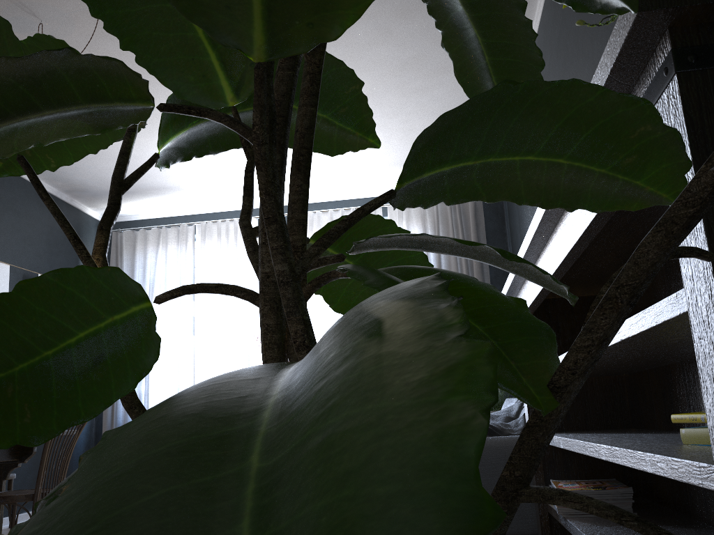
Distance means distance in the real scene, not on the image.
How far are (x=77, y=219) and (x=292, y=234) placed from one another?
6518 millimetres

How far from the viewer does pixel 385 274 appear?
1.09 ft

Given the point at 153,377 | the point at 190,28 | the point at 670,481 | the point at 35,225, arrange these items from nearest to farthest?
the point at 190,28 < the point at 670,481 < the point at 35,225 < the point at 153,377

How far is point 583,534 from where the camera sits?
1.65 meters

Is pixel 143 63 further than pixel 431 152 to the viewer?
Yes

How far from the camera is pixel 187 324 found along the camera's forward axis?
246 inches

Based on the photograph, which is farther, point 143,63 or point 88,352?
point 143,63

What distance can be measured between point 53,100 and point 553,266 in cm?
139

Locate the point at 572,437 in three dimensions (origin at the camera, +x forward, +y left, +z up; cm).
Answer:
(178, -62, -46)

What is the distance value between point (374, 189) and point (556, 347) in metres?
6.08

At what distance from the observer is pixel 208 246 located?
6314mm

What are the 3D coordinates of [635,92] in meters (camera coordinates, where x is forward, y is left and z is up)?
(0.87, -0.39, 0.26)

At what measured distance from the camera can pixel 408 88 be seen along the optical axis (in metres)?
4.43

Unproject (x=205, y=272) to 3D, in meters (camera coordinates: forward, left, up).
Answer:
(6.30, 1.55, 0.05)

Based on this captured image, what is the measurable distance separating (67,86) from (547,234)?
138 centimetres

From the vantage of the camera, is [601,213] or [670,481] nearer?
[601,213]

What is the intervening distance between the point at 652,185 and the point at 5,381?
0.42m

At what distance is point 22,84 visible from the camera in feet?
1.14

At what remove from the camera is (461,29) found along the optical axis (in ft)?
1.91

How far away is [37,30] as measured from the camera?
3.60 m

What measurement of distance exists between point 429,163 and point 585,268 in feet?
5.70

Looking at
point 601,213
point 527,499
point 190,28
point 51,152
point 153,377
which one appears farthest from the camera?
point 153,377

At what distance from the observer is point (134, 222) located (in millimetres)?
6741
